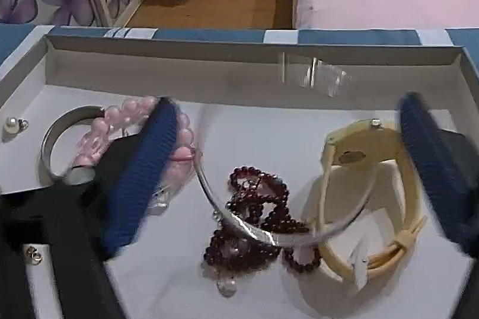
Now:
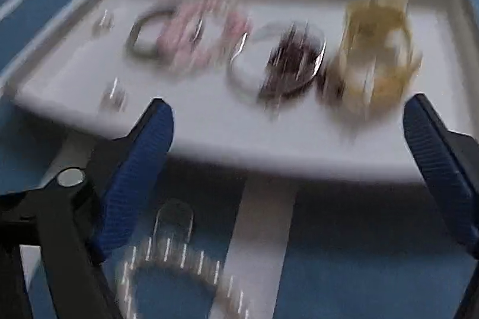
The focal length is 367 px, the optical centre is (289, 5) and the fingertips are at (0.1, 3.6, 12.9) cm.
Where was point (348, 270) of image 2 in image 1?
out of view
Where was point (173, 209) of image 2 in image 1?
out of view
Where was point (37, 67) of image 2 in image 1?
out of view
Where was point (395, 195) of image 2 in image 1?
out of view
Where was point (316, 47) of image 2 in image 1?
[281, 182]
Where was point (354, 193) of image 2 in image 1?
out of view
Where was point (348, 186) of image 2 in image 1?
out of view
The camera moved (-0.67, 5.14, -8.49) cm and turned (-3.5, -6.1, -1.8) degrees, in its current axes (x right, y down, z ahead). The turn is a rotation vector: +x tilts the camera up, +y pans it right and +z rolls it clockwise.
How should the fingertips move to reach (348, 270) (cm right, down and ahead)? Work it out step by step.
Match in image 1: out of view, so can't triangulate
Depth ~ 13.9 cm
Right of the camera ~ 2.8 cm
Down from the camera ~ 12.6 cm
From the fingertips = (right, down, depth) - fingertips = (2.8, 12.6, 13.9) - (0.1, 3.6, 12.9) = (2.7, 9.0, 1.0) cm
If I closed now, would that point be between the fingertips? no
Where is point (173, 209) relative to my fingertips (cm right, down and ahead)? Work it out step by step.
Match in image 1: out of view, so can't triangulate
Depth ~ 17.2 cm
Right of the camera ~ -6.4 cm
Down from the camera ~ 11.2 cm
From the fingertips = (right, down, depth) - fingertips = (-6.4, 11.2, 17.2) - (0.1, 3.6, 12.9) = (-6.5, 7.6, 4.3) cm
If I closed now, would that point be between the fingertips? no
